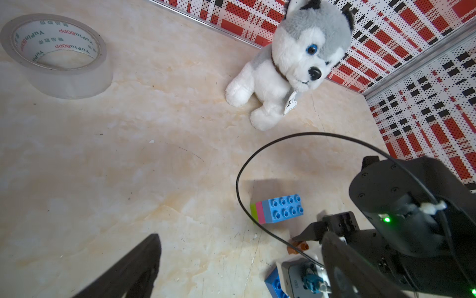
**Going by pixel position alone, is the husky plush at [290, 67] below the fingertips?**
nope

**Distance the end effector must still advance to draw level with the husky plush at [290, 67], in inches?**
8.8

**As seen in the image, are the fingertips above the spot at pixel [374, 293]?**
yep

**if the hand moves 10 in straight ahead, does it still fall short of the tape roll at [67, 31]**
nope

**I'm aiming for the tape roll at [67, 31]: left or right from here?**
left

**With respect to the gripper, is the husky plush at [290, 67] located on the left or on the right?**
right

